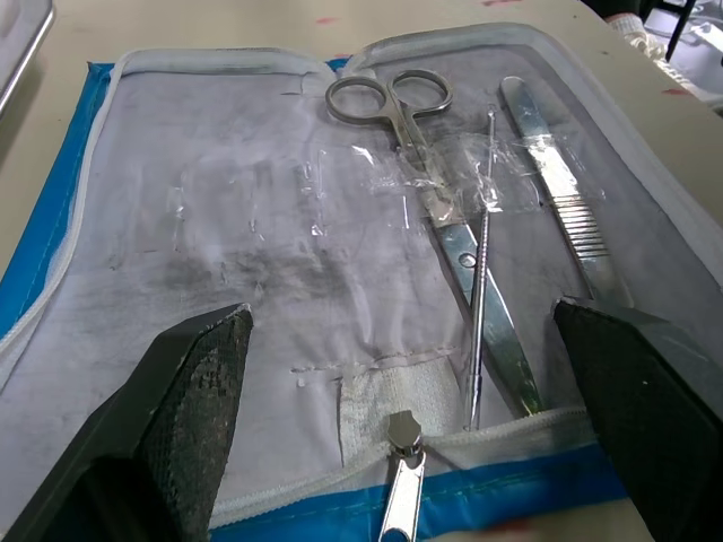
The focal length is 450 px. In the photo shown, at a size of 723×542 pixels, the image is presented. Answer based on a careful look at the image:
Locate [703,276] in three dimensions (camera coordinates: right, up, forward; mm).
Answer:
(80, -1, 103)

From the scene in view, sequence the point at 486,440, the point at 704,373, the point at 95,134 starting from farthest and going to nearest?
the point at 95,134
the point at 486,440
the point at 704,373

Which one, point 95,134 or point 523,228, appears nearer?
point 523,228

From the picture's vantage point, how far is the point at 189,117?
0.519ft

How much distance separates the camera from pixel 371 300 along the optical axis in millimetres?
106

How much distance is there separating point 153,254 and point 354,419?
71 millimetres

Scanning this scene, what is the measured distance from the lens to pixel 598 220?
115mm

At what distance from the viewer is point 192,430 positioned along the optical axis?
0.222ft

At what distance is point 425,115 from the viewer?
0.149 meters

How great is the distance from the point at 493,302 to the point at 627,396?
0.038 metres

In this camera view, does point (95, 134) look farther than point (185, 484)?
Yes

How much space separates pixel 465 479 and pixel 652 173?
4.11 inches

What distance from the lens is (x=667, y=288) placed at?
101mm

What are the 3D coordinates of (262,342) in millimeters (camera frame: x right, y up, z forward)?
(-23, -17, 102)

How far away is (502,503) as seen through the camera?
0.080m

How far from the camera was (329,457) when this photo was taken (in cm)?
8.6

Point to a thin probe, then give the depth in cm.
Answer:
(482, 271), 10.9 cm

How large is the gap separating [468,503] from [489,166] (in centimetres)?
9.1
